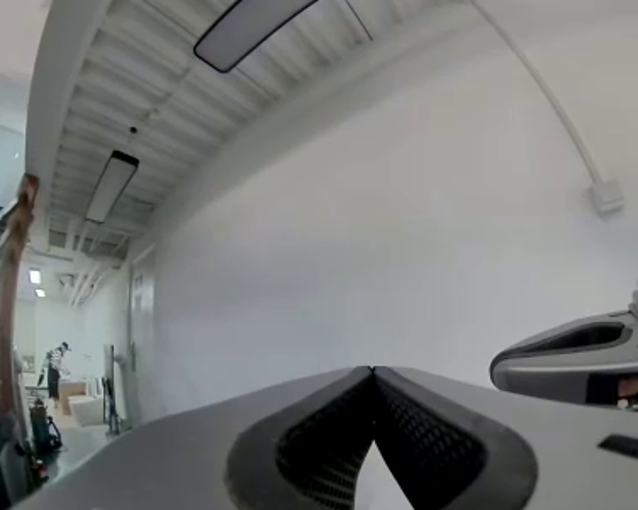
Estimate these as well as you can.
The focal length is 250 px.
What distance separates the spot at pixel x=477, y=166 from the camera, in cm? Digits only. 70.0
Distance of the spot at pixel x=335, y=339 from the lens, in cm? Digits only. 95.3
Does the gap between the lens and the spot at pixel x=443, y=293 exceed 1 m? nope
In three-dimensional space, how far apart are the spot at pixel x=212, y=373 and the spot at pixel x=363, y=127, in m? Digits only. 1.570
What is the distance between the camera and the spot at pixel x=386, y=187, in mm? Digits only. 906
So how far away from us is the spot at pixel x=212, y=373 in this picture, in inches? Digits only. 57.6
